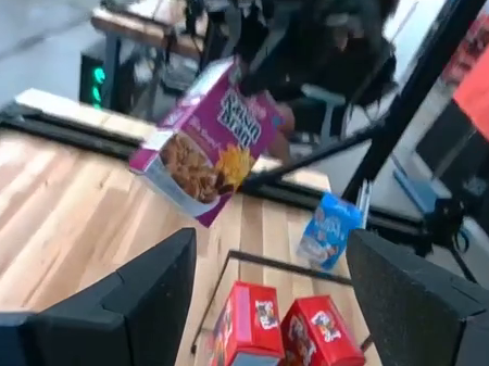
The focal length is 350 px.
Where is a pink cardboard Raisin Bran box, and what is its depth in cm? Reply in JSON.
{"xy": [195, 159], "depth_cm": 27.1}
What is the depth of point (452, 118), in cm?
328.5
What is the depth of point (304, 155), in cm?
72.0
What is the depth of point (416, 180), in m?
3.19
